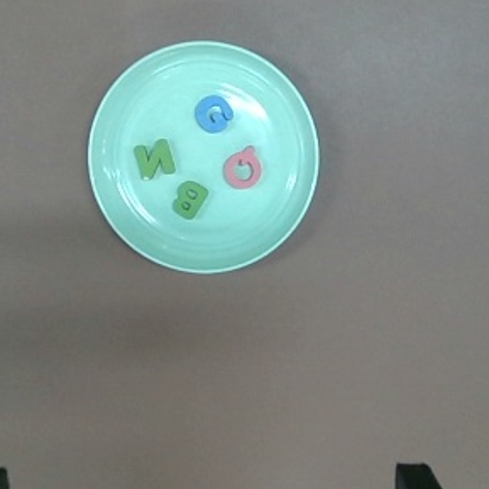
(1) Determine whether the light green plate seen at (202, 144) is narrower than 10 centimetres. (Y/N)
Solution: N.
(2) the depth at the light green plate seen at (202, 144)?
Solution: The depth of the light green plate seen at (202, 144) is 58.1 centimetres.
